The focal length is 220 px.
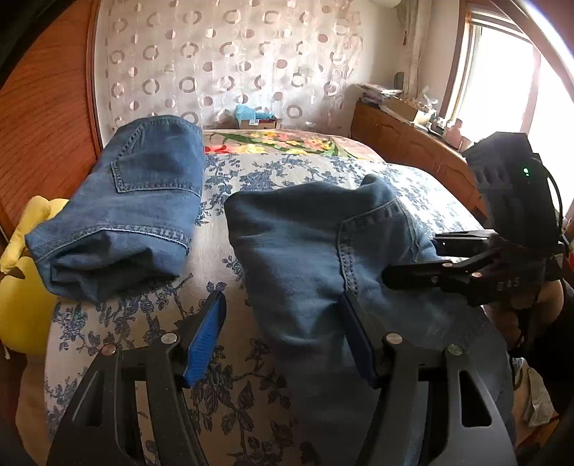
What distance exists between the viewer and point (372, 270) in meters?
0.131

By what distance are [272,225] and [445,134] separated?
1858 millimetres

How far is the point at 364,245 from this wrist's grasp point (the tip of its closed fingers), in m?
0.063

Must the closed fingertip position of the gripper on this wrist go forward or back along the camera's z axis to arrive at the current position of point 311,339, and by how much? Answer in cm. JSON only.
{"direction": "back", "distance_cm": 3.2}

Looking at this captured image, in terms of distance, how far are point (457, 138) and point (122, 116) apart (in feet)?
8.670

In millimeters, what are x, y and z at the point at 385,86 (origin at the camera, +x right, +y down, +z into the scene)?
(1030, -1531, 1615)

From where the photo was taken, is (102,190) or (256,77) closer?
(102,190)

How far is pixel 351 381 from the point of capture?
0.089 meters

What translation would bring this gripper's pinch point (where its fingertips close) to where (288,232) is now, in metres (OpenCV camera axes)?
(0.005, -0.040, 0.002)

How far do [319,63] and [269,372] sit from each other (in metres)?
2.090

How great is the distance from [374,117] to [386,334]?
2.072 m

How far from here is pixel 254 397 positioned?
0.112 meters

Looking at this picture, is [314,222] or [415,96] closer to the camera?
[314,222]

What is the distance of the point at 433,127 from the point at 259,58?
150.9cm

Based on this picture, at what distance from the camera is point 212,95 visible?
144.7 centimetres

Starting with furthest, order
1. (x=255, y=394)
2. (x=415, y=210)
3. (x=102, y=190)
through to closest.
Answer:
1. (x=415, y=210)
2. (x=102, y=190)
3. (x=255, y=394)

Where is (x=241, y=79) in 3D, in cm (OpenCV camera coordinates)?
(-32.4, -131.1, 142.3)

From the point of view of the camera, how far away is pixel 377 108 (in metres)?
1.576

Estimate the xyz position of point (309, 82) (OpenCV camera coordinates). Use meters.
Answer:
(0.243, -1.378, 1.544)

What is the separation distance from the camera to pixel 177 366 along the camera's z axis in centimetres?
6.2

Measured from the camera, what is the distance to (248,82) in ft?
4.776

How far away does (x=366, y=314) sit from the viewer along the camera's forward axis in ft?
0.296

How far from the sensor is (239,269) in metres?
0.181

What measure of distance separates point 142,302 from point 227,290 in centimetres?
7.1

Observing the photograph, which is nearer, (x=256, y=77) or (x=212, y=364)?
(x=212, y=364)

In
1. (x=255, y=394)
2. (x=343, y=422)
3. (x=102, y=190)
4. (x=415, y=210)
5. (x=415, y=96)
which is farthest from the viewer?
(x=415, y=96)

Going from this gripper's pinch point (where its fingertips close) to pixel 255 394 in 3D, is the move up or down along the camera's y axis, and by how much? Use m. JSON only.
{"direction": "down", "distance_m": 0.060}
